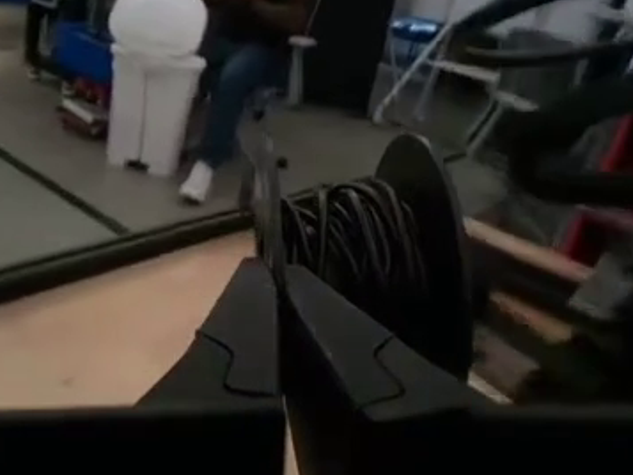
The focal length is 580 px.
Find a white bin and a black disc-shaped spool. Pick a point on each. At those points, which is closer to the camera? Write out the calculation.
White bin: at (153, 80), depth ≈ 270.9 cm
Black disc-shaped spool: at (426, 199), depth ≈ 14.7 cm
Comparison: 14.7 < 270.9
Answer: black disc-shaped spool
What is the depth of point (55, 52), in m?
3.479
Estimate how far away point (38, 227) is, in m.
2.157
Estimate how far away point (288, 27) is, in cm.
279.7
